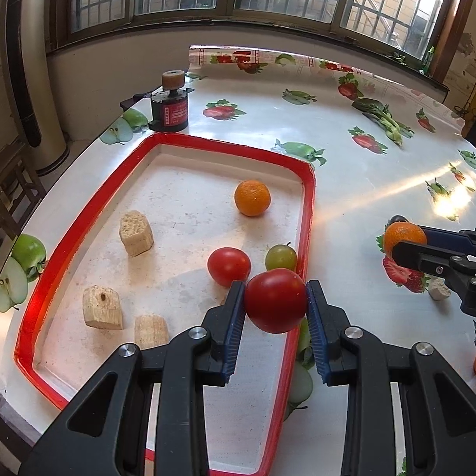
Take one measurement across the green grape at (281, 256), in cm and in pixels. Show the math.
Actual size ~ 2.6 cm
Opposite edges: (265, 256), (297, 257)
Size in the image = sqrt((297 - 265)**2 + (257 - 256)**2) = 32 px
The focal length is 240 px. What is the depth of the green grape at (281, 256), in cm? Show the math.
Distance = focal length * actual size / size in the image = 240 * 2.6 / 32 = 19.5 cm
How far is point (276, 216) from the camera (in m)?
0.244
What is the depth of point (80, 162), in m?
0.221
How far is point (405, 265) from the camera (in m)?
0.149
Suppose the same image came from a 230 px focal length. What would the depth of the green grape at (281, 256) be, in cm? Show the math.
Distance = focal length * actual size / size in the image = 230 * 2.6 / 32 = 18.7 cm
